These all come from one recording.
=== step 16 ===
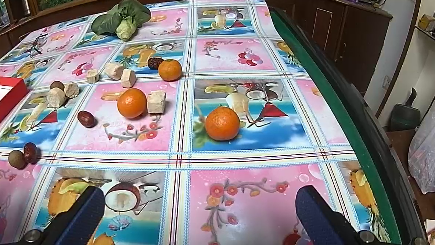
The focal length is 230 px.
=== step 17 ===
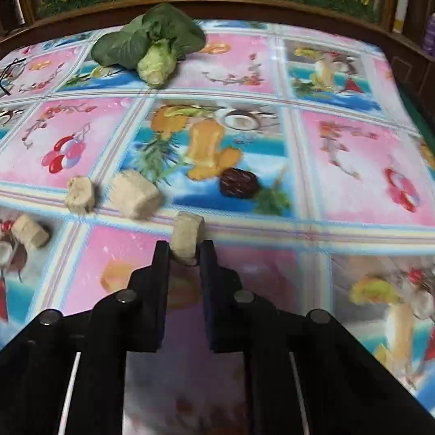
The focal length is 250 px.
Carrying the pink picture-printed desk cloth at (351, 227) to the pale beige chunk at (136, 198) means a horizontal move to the left in the frame.
